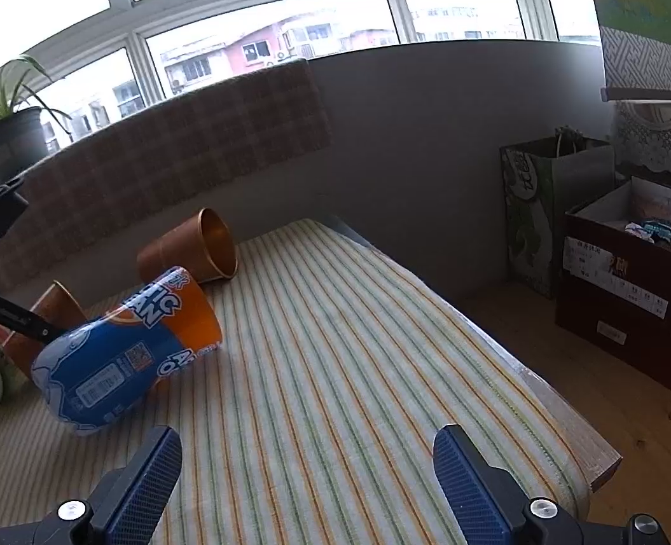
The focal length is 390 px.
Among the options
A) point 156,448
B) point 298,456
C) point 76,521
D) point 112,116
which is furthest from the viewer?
point 112,116

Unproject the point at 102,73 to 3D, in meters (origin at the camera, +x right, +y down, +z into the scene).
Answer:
(-0.687, -0.643, 0.938)

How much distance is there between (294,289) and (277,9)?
1.15 metres

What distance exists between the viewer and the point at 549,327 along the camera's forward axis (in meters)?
0.54

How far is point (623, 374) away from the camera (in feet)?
1.37

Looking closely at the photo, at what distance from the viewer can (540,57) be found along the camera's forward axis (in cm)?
56.0

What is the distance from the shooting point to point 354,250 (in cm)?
34.7

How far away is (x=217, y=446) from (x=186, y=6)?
1.23m

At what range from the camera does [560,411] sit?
0.521 feet

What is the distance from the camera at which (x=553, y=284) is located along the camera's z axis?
0.58 meters

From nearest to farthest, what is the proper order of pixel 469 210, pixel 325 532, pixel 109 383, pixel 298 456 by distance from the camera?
1. pixel 325 532
2. pixel 298 456
3. pixel 109 383
4. pixel 469 210

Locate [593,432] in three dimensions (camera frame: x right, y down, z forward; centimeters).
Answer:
(12.4, 6.9, 14.4)

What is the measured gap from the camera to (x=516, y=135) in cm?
59.5

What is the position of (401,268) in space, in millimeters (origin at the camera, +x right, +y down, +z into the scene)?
(50, -4, 295)

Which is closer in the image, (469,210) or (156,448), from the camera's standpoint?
(156,448)

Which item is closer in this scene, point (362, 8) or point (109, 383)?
point (109, 383)

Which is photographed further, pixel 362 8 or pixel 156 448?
pixel 362 8

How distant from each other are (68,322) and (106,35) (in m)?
1.04

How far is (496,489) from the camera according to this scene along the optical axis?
0.07 m

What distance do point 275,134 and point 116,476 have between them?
17.54 inches

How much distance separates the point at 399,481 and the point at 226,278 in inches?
10.66

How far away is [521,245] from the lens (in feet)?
2.06

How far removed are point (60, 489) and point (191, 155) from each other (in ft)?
1.26
